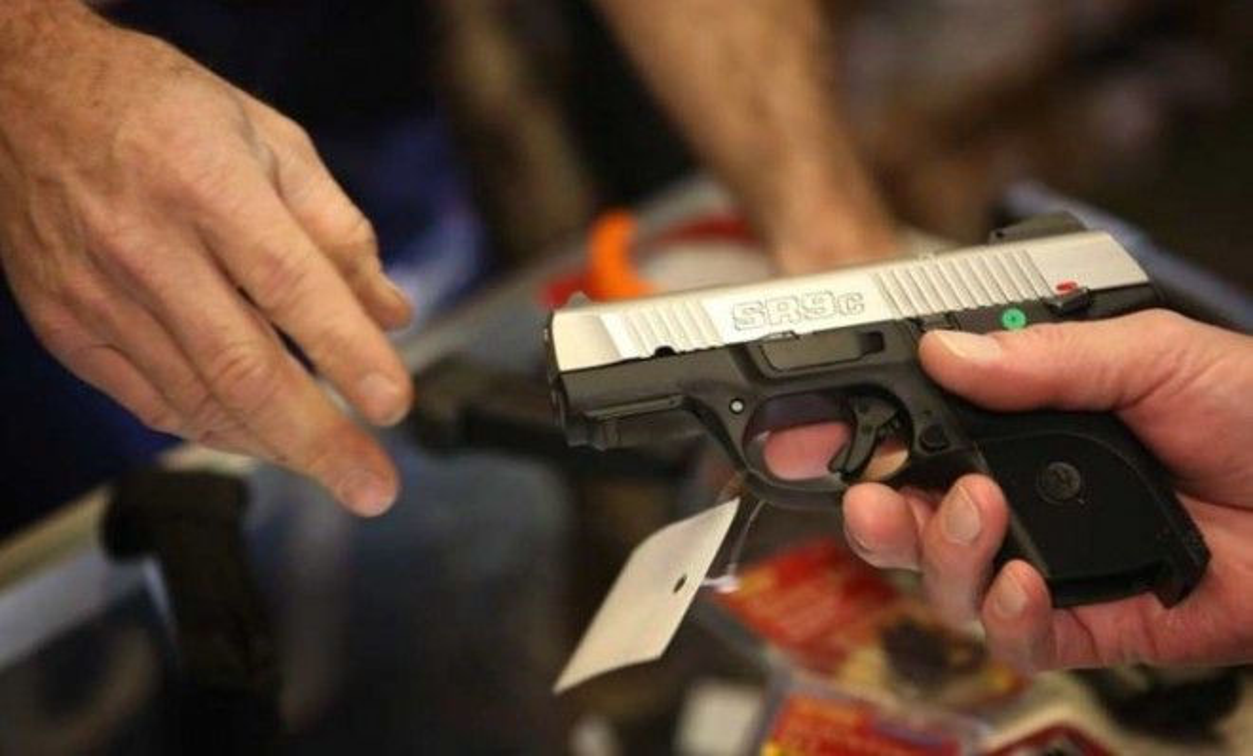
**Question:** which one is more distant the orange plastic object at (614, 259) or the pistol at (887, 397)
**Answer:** the orange plastic object

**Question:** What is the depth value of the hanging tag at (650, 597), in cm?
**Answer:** 56 cm

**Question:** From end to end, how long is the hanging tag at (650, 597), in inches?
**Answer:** 3 in

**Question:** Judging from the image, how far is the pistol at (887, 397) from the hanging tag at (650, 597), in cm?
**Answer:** 8 cm

